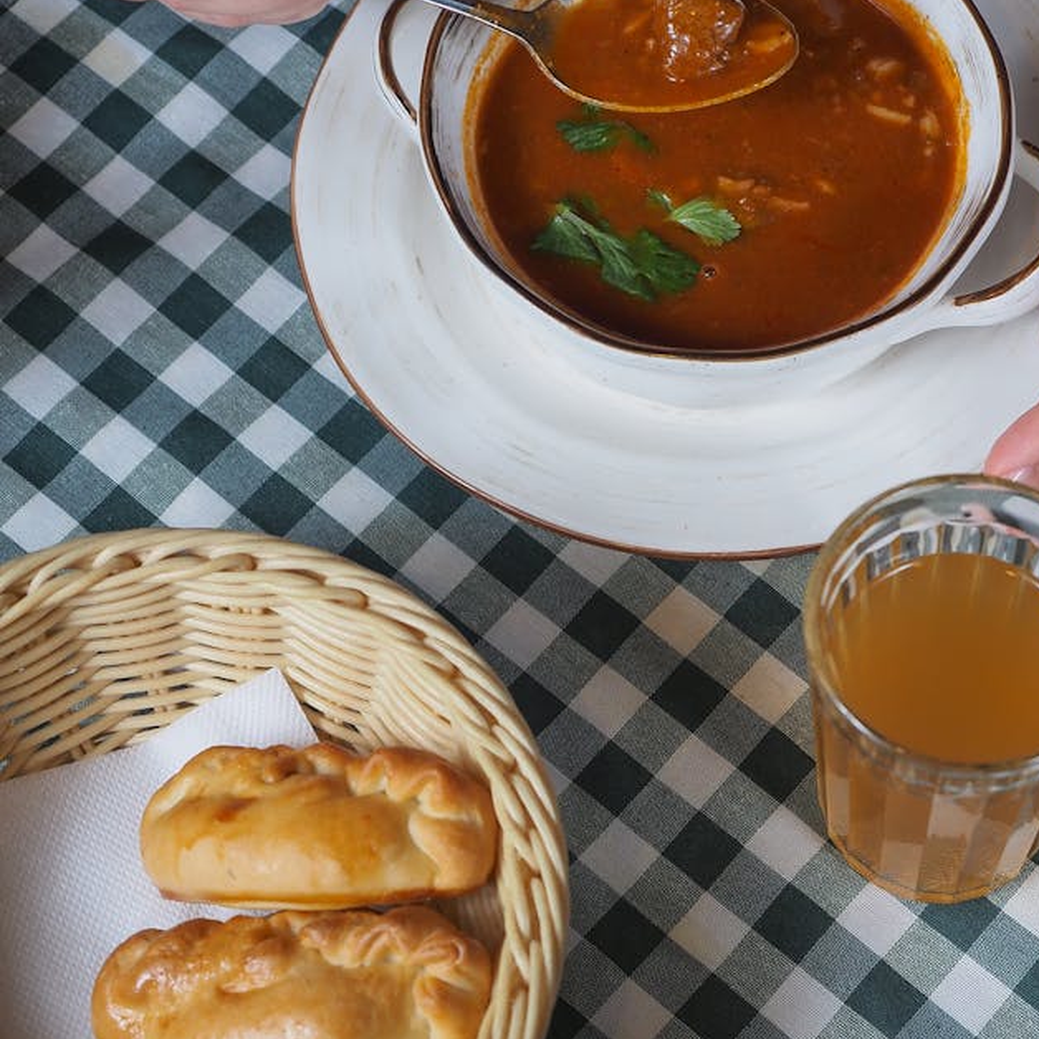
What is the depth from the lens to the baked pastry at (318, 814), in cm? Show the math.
Edges: (140, 826), (498, 826)
True span across the view ≈ 8.8 cm
Span in pixels = 498 − 140 = 358 px
Focal length ≈ 1990 px
Distance = focal length × true span / span in pixels = 1990 × 8.8 / 358 = 48.9 cm
